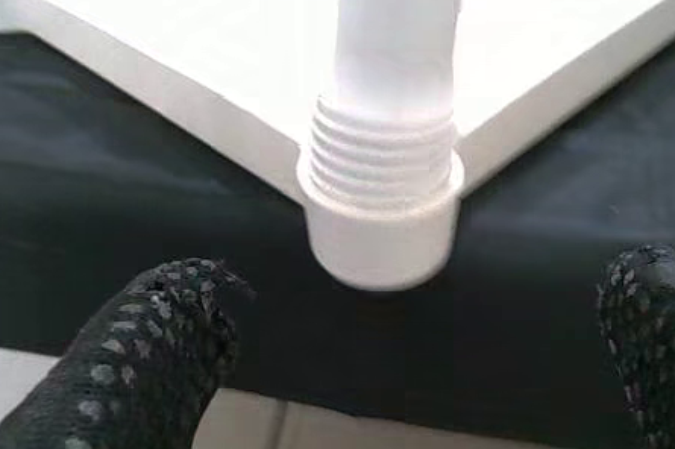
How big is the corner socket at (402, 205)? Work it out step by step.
Physical span ~ 5.3 cm
Endpoints: (305, 195), (459, 211)
Apparent span = sqrt((459 - 305)**2 + (211 - 195)**2) = 155 px
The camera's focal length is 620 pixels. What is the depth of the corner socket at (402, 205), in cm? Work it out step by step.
Distance = focal length * physical span / apparent span = 620 * 5.3 / 155 = 21.2 cm
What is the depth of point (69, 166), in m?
0.287
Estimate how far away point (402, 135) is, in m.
0.182
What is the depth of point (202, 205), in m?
0.260
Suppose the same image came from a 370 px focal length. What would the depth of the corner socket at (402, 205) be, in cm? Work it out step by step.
Distance = focal length * physical span / apparent span = 370 * 5.3 / 155 = 12.7 cm
